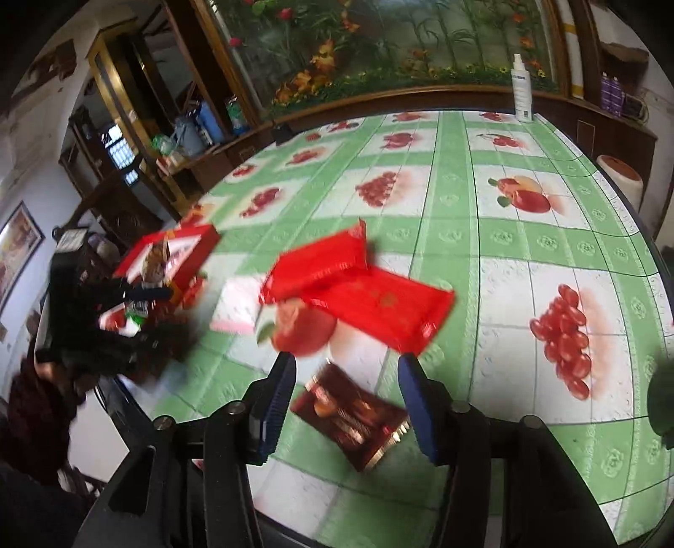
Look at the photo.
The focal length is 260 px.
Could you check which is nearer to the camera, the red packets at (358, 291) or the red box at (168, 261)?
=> red packets
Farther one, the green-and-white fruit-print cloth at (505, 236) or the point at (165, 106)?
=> point at (165, 106)
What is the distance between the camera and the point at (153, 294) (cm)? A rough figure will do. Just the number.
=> 24
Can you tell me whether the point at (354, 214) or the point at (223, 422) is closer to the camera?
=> point at (223, 422)
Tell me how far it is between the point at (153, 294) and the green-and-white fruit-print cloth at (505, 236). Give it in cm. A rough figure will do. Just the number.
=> 38
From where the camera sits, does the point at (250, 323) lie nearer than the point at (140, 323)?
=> yes
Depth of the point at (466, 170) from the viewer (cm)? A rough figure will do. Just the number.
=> 30
